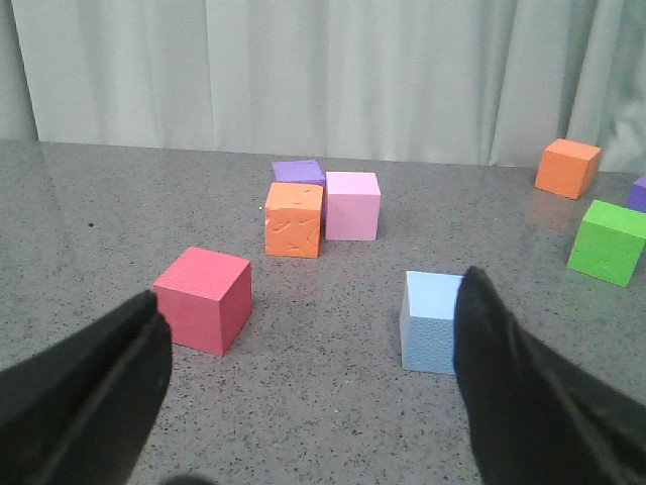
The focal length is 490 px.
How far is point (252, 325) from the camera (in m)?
0.455
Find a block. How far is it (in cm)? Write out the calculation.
Pixel: (203, 292)
Endpoints: (189, 346), (214, 251)
Span in the image = sqrt((214 - 189)^2 + (346 - 251)^2) = 98 px
Actual span ≈ 8.3 cm
Distance from the camera = focal length * actual span / span in the image = 490 * 8.3 / 98 = 41.5 cm
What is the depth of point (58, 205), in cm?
63.7
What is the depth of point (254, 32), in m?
0.717
